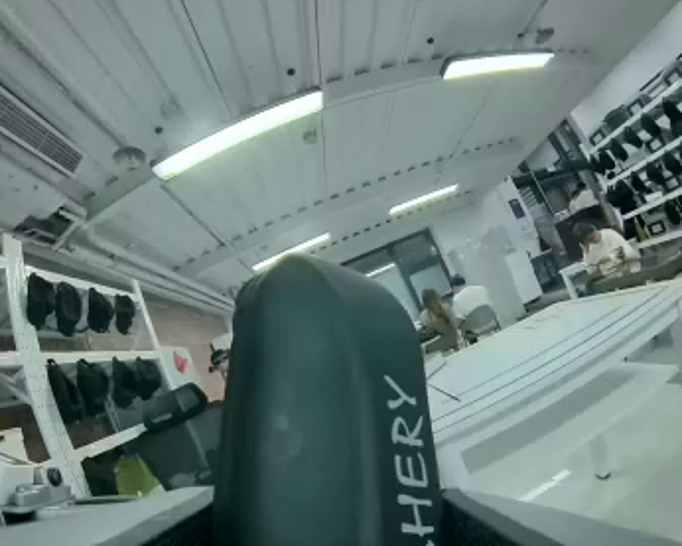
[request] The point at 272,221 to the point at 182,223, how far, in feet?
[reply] 4.3
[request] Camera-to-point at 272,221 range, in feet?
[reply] 13.5
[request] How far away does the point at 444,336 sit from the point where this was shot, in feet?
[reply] 11.3
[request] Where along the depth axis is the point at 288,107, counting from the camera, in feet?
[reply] 6.2
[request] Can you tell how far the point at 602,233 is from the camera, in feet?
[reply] 7.1
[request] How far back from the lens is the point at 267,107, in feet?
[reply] 6.0
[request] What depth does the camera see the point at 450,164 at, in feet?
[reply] 14.4
